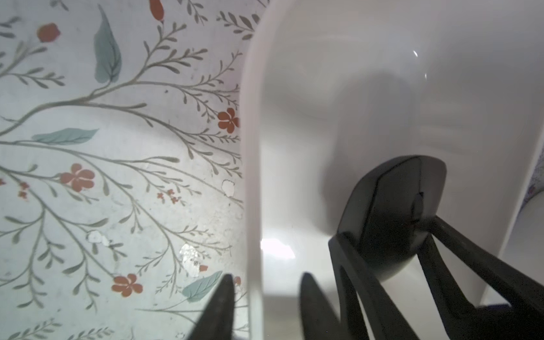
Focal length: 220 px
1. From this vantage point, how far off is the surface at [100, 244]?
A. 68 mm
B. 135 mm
B.
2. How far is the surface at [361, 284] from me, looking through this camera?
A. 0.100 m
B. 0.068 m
A.
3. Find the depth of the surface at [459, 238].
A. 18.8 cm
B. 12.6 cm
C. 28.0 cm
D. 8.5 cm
B.
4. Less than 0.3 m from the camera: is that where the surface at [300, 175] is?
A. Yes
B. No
A.
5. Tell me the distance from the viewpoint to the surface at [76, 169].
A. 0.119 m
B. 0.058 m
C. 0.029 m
A.
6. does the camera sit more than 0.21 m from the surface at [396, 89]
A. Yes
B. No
B.
